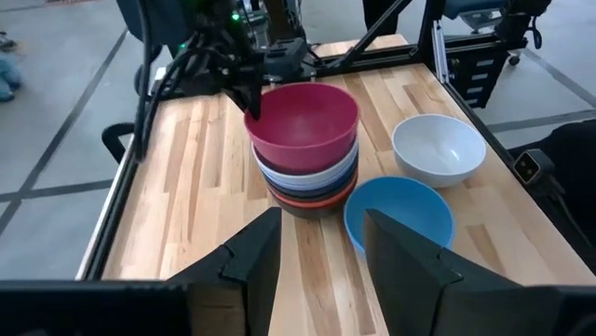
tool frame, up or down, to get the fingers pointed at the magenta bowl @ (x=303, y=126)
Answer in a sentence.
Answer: Go down.
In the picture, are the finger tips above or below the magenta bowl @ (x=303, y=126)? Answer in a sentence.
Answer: In the picture, the finger tips are below the magenta bowl @ (x=303, y=126).
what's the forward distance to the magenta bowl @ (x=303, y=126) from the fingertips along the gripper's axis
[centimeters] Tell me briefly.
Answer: Roughly 35.8 centimetres.
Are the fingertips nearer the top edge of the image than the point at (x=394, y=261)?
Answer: Yes.
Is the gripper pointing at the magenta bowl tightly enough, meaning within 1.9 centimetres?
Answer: No.
